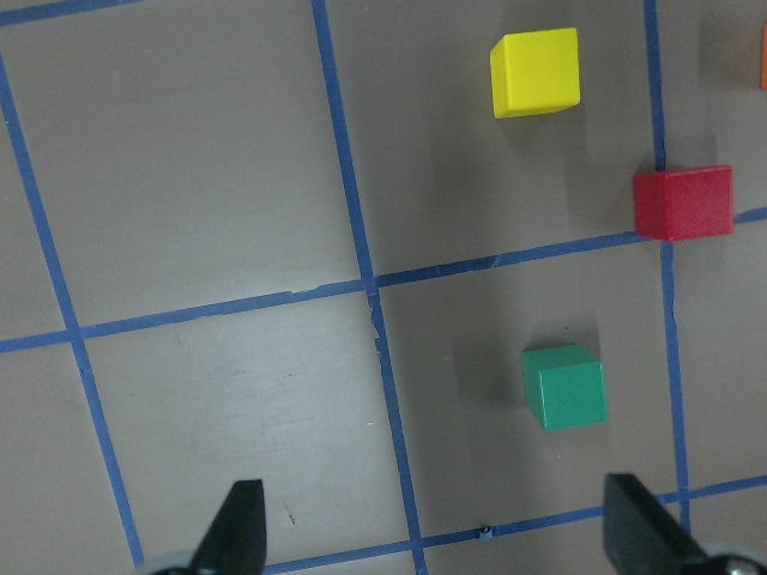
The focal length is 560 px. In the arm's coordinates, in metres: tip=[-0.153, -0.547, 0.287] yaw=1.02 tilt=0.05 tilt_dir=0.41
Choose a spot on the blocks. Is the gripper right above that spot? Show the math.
Blocks: pixel (567, 389)
Where the gripper would land: (389, 309)
Offset right in the picture ≈ 0.131 m
Offset up in the picture ≈ -0.056 m
Picture right, in the arm's axes = (cos(yaw), sin(yaw)) = (cos(1.02), sin(1.02)) = (0.523, 0.852)
Picture up, in the arm's axes = (-sin(yaw), cos(yaw)) = (-0.852, 0.523)
Move = offset right · picture right + offset up · picture up = 0.131 · (0.523, 0.852) + (-0.056) · (-0.852, 0.523) = (0.116, 0.082) m
New position = tip + move = (-0.153, -0.547) + (0.116, 0.082) = (-0.037, -0.465) m
Length of the move = √(0.116² + 0.082²) = 0.142 m
Lined up (within 0.02 m)? 0.142 ≥ 0.02, so no
